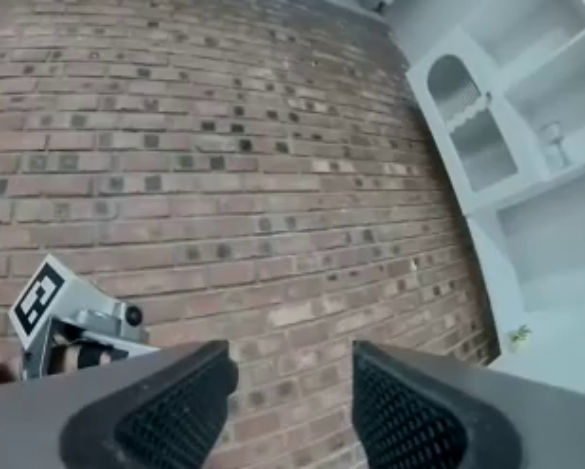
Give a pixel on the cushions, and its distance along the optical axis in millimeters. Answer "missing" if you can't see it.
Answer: missing
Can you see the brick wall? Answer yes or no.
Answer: yes
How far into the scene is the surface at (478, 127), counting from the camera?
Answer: 862 millimetres
